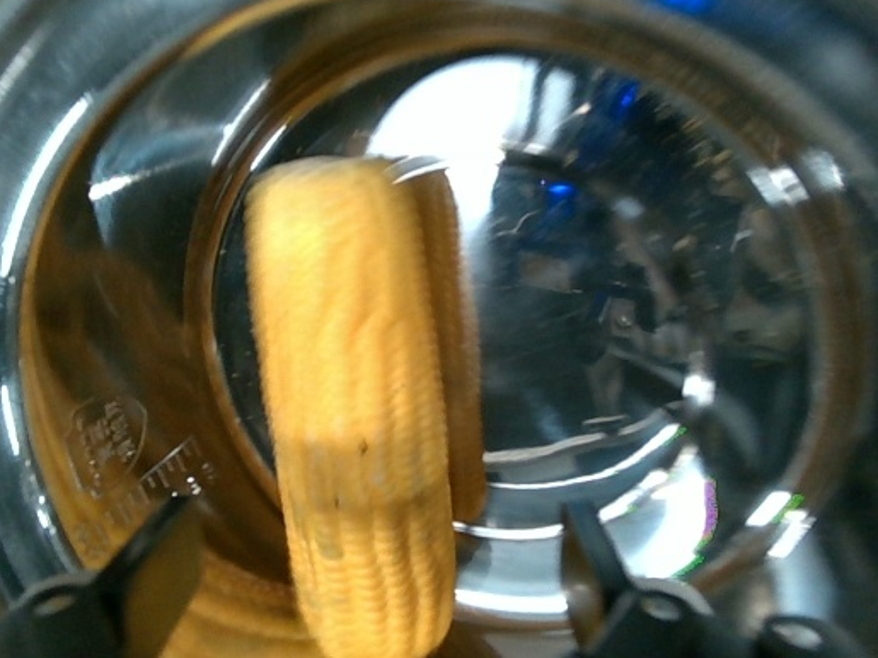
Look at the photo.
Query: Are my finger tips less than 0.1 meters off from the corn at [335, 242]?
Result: yes
